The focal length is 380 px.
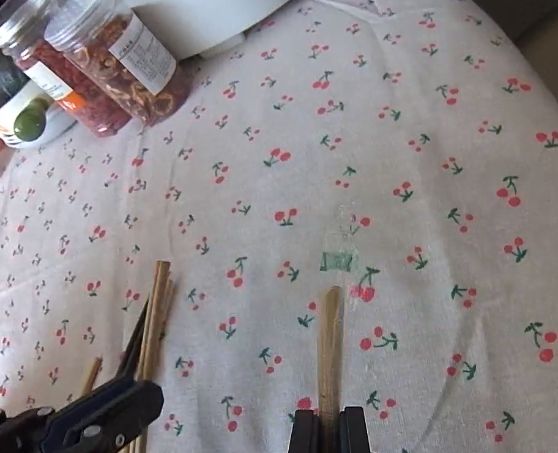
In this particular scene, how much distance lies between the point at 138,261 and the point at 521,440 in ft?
0.807

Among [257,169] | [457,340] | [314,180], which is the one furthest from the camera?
[257,169]

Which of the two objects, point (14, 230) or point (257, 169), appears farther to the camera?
point (14, 230)

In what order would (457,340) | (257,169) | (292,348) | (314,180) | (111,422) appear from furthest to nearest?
(257,169) > (314,180) > (292,348) > (457,340) > (111,422)

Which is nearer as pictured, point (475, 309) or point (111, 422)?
point (111, 422)

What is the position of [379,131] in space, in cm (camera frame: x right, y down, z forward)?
(5.7, -5.7, 25.5)

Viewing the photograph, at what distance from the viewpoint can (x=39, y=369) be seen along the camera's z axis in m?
0.290

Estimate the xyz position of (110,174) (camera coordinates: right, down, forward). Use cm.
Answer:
(-13.8, -4.6, 35.1)

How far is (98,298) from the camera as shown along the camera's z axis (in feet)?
0.959

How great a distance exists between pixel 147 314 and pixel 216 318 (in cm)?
4.9

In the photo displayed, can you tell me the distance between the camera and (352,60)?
294 mm

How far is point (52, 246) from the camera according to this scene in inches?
13.59

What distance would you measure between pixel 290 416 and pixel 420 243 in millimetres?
103

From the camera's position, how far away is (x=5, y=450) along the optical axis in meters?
0.131

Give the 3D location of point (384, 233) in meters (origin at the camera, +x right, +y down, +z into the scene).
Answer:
(0.052, 0.003, 0.221)

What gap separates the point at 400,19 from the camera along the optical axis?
297mm

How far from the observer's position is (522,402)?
0.500 ft

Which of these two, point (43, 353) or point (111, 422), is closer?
point (111, 422)

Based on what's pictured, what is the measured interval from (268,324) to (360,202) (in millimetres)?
80

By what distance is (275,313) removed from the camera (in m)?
0.226

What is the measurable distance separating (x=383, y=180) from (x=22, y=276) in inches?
12.14

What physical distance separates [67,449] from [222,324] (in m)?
0.115

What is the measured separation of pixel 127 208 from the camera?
12.61 inches
